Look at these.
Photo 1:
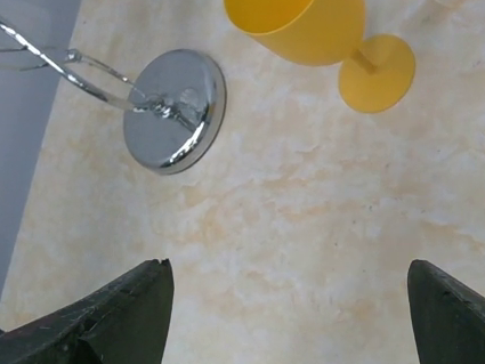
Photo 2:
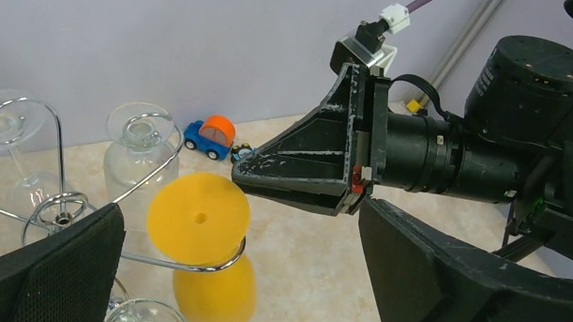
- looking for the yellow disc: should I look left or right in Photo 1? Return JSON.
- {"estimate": "right"}
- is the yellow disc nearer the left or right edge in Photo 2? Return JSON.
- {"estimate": "left"}
